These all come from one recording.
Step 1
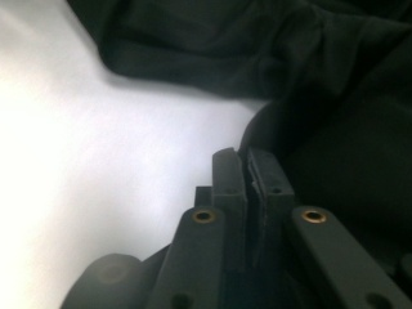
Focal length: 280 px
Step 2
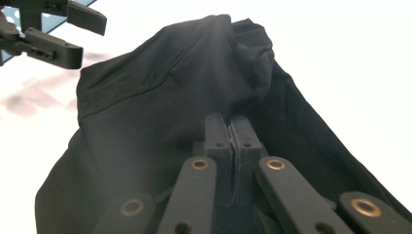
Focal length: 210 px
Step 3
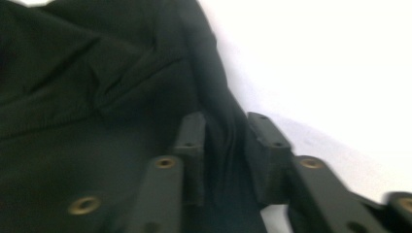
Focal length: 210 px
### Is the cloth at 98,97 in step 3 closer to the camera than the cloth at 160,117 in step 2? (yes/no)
yes

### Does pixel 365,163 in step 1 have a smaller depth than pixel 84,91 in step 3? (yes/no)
yes

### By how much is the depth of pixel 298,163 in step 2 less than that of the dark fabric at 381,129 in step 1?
0.020 metres

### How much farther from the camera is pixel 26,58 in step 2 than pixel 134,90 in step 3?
0.159 metres

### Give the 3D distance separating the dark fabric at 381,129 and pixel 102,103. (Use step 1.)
about 0.153 metres

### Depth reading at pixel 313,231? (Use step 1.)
about 0.063 metres

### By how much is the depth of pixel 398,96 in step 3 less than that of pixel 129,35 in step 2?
0.142 metres

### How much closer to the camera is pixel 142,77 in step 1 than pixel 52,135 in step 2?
0.038 metres

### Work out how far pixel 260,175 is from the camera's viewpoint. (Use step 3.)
about 0.077 metres

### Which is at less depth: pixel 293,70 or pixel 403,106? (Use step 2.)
pixel 403,106

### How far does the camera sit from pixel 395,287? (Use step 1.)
about 0.047 metres

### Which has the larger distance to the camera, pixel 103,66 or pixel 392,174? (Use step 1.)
pixel 103,66

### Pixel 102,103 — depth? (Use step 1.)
about 0.161 metres

